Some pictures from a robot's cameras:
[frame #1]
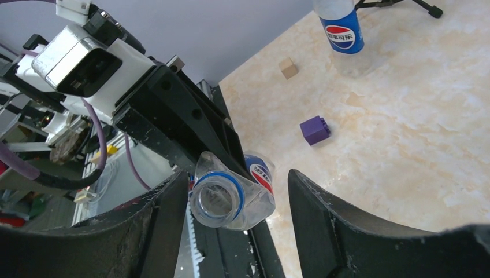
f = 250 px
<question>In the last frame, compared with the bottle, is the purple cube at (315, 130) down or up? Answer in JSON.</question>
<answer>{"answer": "down"}</answer>
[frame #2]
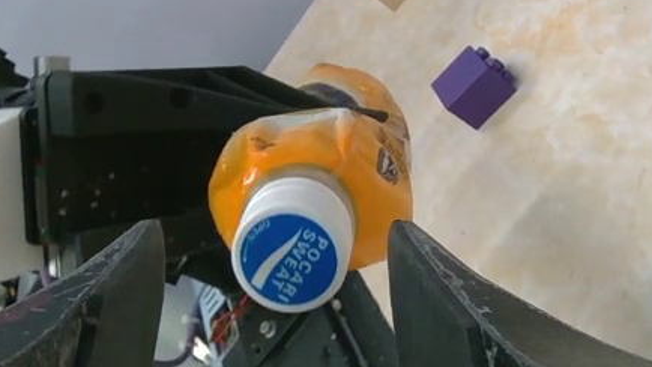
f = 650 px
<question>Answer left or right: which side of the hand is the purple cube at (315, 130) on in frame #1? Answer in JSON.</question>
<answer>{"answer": "right"}</answer>
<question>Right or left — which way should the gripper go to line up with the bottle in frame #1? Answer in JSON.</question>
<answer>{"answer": "right"}</answer>
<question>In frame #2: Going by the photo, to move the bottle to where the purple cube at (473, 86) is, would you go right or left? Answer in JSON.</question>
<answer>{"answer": "right"}</answer>
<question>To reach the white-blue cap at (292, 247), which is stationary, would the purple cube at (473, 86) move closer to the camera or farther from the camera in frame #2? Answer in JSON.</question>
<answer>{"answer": "closer"}</answer>
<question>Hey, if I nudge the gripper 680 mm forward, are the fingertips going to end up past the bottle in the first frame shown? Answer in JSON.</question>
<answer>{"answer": true}</answer>
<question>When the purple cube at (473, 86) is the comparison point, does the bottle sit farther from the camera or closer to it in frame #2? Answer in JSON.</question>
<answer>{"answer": "closer"}</answer>
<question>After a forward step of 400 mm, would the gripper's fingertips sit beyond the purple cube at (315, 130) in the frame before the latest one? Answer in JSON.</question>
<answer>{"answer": true}</answer>
